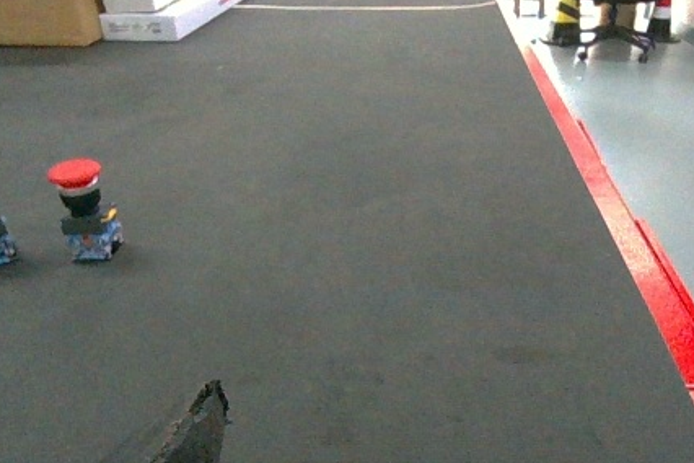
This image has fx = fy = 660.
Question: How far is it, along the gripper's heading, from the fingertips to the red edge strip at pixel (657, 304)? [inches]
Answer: 13.2 in

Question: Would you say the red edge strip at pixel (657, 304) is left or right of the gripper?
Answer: right

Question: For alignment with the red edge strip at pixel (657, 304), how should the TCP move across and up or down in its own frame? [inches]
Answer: right by 6.4 in; down by 8.3 in

